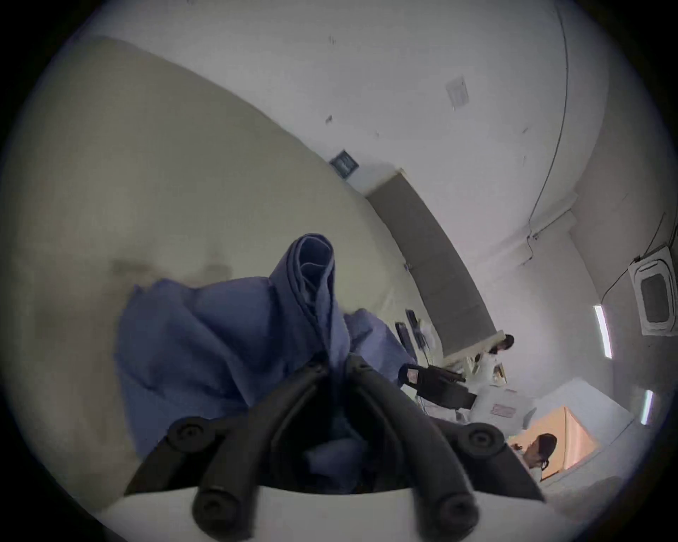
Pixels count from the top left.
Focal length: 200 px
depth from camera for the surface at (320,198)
60.7 cm
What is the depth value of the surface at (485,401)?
16.9 cm
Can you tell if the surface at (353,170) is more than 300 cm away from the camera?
no
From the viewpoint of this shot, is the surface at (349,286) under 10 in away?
no
